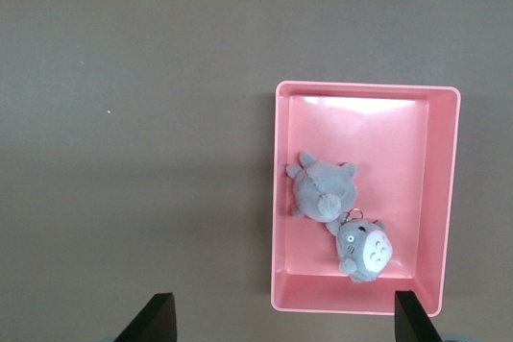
Project the fingertip-to-gray plush toy seen at 325,190 vector onto the approach axis: how long is it?
362 millimetres

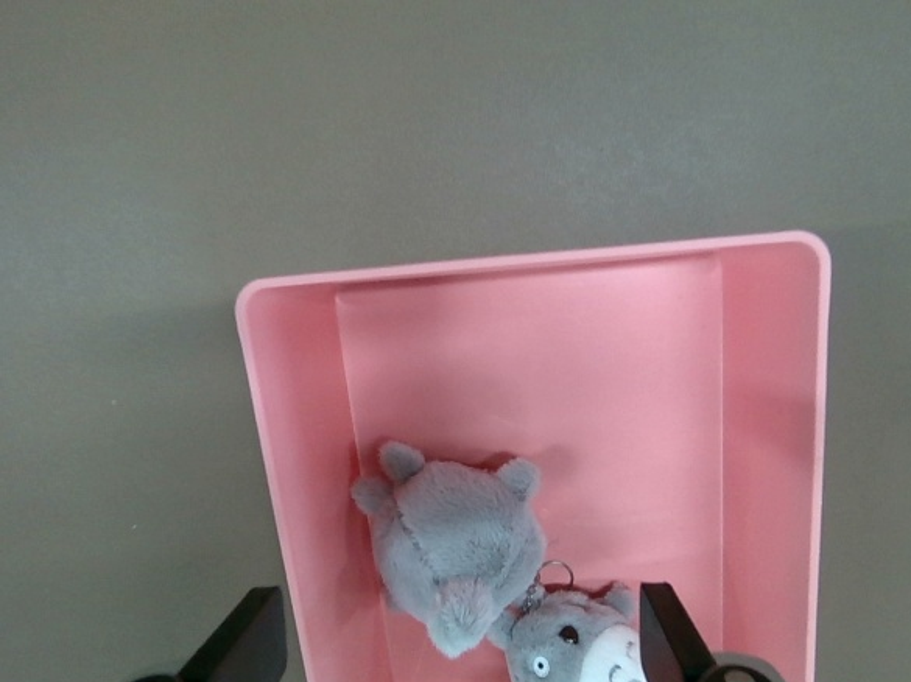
Project the fingertip-to-pink rectangular plastic bin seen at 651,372 vector onto the approach axis: how long is it?
187 millimetres

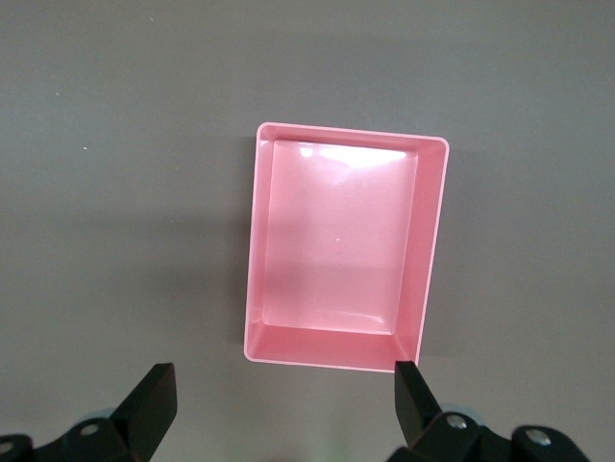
Project the fingertip-to-pink rectangular plastic bin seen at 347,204 vector onto the approach axis: how long is it?
416 millimetres

